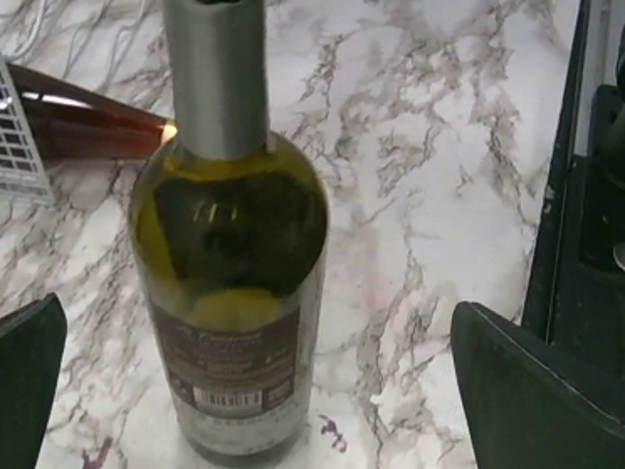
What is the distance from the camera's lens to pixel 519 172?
518mm

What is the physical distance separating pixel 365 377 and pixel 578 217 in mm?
207

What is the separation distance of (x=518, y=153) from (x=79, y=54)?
0.388 meters

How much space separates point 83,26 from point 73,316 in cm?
31.9

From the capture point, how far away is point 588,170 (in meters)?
0.513

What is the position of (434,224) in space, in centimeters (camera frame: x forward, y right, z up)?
(48.0, 8.7, 0.7)

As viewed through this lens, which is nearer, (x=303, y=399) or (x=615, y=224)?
(x=303, y=399)

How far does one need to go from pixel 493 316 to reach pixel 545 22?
59.0 cm

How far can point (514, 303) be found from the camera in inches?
17.37

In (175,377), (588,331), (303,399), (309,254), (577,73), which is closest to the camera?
(309,254)

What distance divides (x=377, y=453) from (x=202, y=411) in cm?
12.5

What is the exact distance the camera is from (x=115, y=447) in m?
0.366

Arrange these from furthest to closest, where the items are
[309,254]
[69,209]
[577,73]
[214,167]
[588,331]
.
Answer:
[577,73] > [69,209] > [588,331] > [309,254] > [214,167]

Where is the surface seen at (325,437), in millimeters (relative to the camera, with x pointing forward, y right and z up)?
(376, 7, -116)

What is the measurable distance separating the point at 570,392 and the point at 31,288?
40.1 cm

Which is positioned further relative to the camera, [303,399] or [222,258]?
[303,399]

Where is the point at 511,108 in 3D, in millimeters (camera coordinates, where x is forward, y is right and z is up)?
(564, 168, 107)

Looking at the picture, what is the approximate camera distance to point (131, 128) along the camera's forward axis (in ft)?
1.484

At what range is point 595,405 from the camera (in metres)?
0.088

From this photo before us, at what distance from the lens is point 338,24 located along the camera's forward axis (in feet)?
2.061

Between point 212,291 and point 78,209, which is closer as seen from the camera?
point 212,291

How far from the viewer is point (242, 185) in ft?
0.681

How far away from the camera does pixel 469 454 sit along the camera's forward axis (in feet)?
1.231
